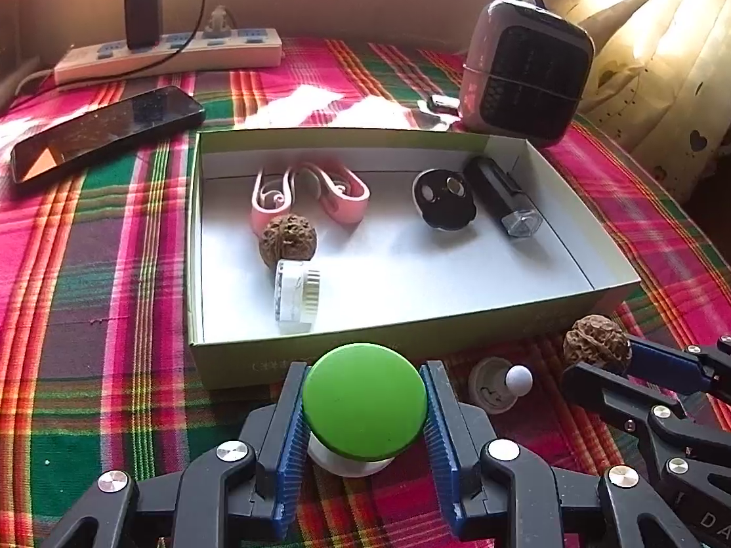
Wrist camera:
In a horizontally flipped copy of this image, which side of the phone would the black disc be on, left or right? Left.
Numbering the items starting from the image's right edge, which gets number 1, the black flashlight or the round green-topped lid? The black flashlight.
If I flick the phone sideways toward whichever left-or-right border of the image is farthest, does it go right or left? Right.
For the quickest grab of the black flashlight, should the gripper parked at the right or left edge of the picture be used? Right.
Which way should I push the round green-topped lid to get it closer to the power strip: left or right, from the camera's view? Left.
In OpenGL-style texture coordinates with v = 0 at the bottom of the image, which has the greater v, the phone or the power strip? The power strip.
